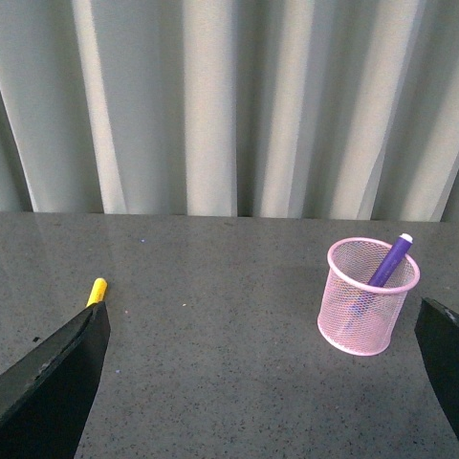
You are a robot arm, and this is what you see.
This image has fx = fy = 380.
Question: To grab the cup at (366, 307), do I steer left or right?
Answer: right

Question: How much farther forward along the gripper's pointing direction is the cup at (366, 307) than the fingertips, in millimetres? Leave out the unit.
Answer: 207

